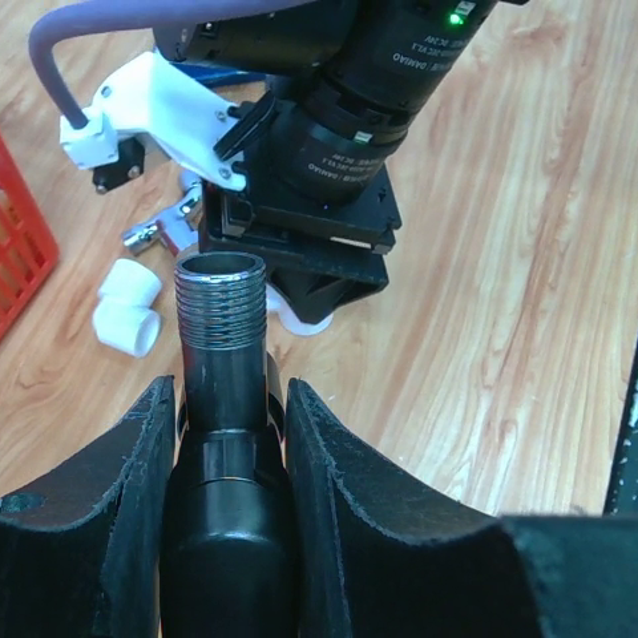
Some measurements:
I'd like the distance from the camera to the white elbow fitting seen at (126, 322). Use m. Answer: 0.384 metres.
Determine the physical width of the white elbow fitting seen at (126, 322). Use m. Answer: 0.045 metres.
